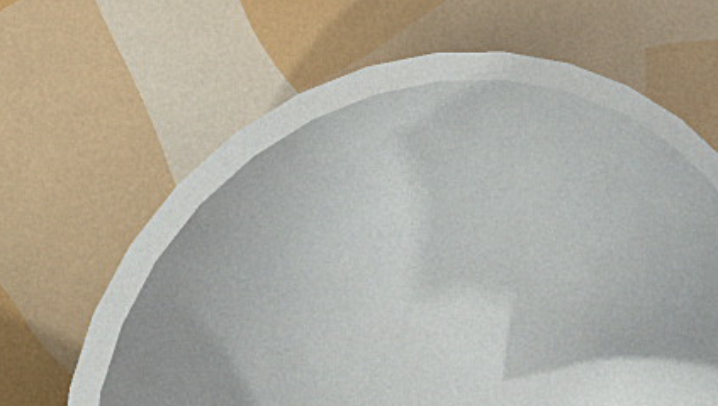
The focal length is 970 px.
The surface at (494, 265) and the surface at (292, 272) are 3 cm apart.
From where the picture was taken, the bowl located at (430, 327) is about 13 cm away.
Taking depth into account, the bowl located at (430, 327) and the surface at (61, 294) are 5 cm apart.
